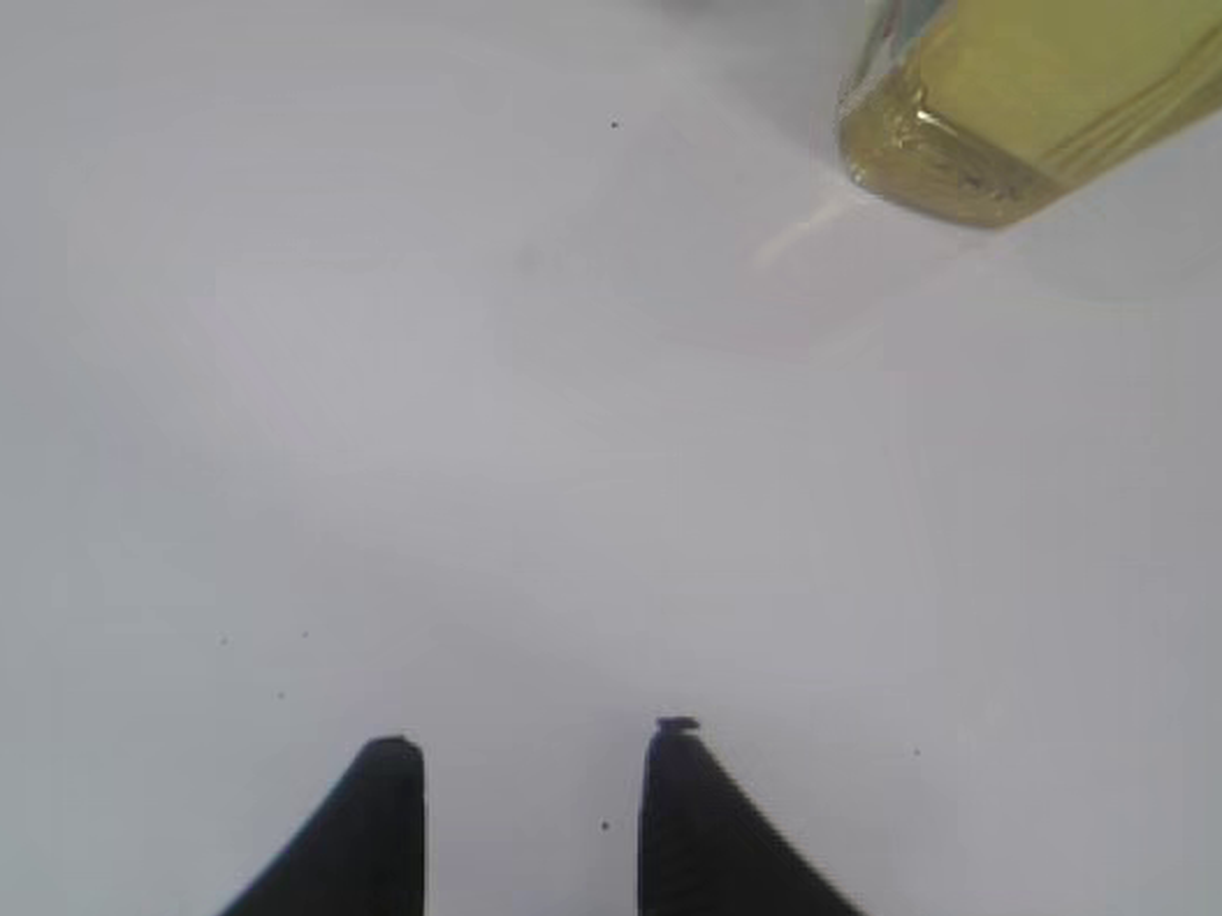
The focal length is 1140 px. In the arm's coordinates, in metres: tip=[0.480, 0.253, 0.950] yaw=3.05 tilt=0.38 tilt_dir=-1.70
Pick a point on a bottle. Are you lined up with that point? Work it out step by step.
Bottle: pixel (1035, 105)
Where the gripper would land: (516, 641)
Offset right in the picture ≈ 0.111 m
Offset up in the picture ≈ 0.123 m
Picture right, in the arm's axes = (cos(yaw), sin(yaw)) = (cos(3.05), sin(3.05)) = (-0.996, 0.091)
Picture up, in the arm's axes = (-sin(yaw), cos(yaw)) = (-0.091, -0.996)
Move = offset right × picture right + offset up × picture up = 0.111 × (-0.996, 0.091) + 0.123 × (-0.091, -0.996) = (-0.122, -0.112) m
Target = tip + move = (0.480, 0.253) + (-0.122, -0.112) = (0.358, 0.141) m
Distance to move = √((-0.122)² + (-0.112)²) = 0.166 m
Lined up (within 0.02 m)? 0.166 ≥ 0.02, so no
